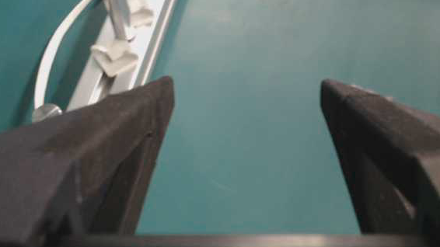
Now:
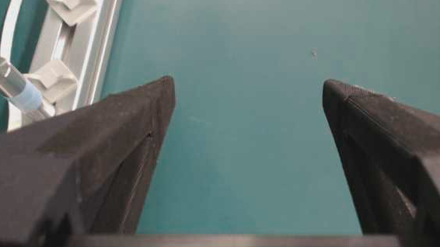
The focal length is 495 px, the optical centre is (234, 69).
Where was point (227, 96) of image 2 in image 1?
[250, 164]
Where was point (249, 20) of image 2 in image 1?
[278, 91]
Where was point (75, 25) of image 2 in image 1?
[115, 76]
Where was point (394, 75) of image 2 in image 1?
hidden
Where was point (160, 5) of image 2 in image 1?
[193, 65]
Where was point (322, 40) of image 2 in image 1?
hidden
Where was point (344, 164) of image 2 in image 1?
on the gripper
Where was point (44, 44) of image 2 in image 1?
[82, 91]
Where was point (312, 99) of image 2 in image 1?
[333, 178]
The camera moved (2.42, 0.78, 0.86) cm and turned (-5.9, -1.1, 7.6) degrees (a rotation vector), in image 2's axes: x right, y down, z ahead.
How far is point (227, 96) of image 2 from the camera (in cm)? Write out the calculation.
Match in image 1: (250, 164)
Lens distortion: small
Without the rotation = (250, 164) rotated by (5.9, 1.1, -7.6) degrees = (268, 109)
Disparity in x = 268 - 227 = 41 px
Pixels from centre = 268 - 234 = 34 px
Depth = (focal length × move right - pixels from centre × move ahead) / disparity = (495 × 2.42 - 34 × 0.86) / 41 = (1197.9 - 29.24) / 41 = 1168.66 / 41 = 28.5 cm
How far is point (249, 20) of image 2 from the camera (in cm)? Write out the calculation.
Match in image 1: (278, 91)
Lens distortion: small
Without the rotation = (278, 91) rotated by (5.9, 1.1, -7.6) degrees = (287, 33)
Disparity in x = 287 - 249 = 38 px
Pixels from centre = 287 - 234 = 53 px
Depth = (focal length × move right - pixels from centre × move ahead) / disparity = (495 × 2.42 - 53 × 0.86) / 38 = (1197.9 - 45.58) / 38 = 1152.32 / 38 = 30.3 cm
